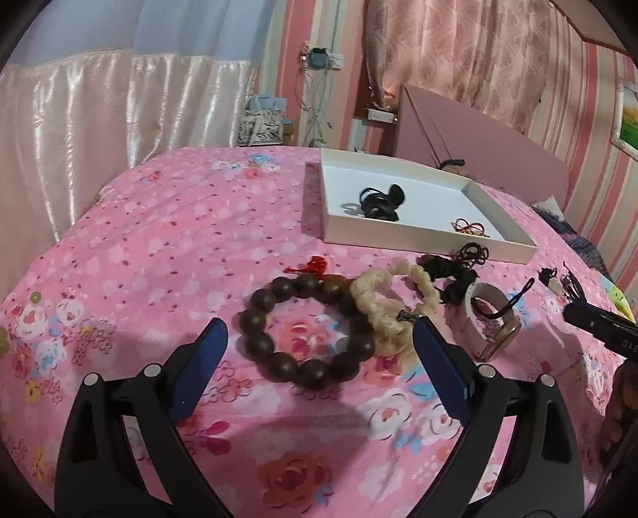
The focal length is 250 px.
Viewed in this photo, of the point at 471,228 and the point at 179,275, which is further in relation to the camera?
the point at 471,228

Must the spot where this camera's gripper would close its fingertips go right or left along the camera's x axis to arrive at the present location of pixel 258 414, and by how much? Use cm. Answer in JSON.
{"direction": "left", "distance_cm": 3.3}

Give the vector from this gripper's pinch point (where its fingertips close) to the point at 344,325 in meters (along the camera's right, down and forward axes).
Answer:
(0.019, 0.017, 0.044)

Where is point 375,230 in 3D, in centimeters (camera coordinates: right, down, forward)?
(5.6, -2.5, 24.1)

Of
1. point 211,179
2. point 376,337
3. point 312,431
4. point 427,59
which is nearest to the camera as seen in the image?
point 312,431

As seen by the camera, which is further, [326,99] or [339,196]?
[326,99]

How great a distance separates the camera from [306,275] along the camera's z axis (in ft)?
0.626

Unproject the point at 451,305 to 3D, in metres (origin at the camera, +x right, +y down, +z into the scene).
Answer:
(0.121, 0.047, 0.199)

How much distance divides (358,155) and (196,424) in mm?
442

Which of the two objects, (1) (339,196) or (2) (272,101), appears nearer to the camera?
(1) (339,196)

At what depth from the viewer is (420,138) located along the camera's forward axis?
1.176 meters

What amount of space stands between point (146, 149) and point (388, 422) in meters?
0.603

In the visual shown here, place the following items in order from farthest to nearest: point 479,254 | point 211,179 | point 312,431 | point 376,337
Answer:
point 211,179 > point 479,254 > point 376,337 > point 312,431

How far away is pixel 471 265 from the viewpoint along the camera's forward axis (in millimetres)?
248

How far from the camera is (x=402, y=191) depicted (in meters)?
0.284

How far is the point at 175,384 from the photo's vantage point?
61mm

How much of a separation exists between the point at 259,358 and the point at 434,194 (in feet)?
1.319

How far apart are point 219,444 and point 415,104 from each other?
1.471m

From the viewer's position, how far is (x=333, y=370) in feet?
0.446

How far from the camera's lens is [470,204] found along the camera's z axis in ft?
1.351

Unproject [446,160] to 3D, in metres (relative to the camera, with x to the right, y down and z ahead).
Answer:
(0.757, -0.556, 1.243)

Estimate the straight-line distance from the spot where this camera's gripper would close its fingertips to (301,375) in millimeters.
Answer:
37

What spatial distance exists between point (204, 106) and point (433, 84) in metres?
1.250

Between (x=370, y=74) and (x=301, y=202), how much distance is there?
1.179 metres

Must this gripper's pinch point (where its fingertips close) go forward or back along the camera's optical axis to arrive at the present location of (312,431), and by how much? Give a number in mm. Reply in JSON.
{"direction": "back", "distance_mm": 20}

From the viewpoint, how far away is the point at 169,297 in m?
0.167

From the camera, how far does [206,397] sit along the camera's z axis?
11.5 centimetres
